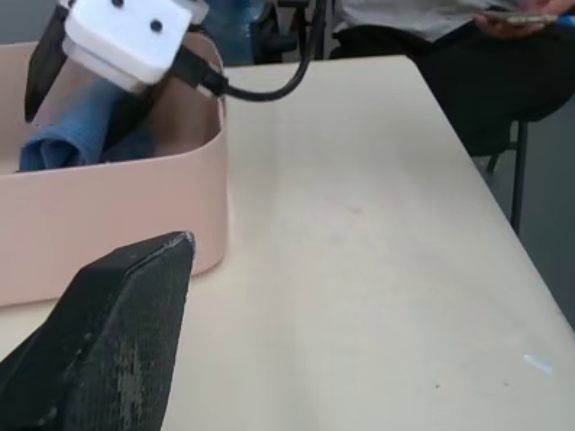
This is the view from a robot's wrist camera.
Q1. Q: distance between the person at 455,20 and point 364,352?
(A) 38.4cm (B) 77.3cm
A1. B

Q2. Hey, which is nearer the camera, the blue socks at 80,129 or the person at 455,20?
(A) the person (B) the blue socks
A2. B

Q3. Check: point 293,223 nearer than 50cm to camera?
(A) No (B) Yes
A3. B

